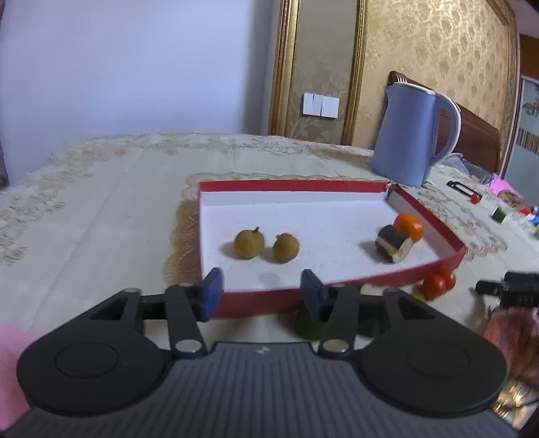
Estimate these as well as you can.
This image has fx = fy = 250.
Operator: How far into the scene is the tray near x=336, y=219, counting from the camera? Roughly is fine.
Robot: Approximately 0.32 m.
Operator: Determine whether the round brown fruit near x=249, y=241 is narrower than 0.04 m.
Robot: yes
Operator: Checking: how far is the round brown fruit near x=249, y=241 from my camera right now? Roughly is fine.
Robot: Maybe 0.23 m.
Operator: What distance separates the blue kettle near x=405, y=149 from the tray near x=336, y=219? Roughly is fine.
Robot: Looks like 0.30 m.
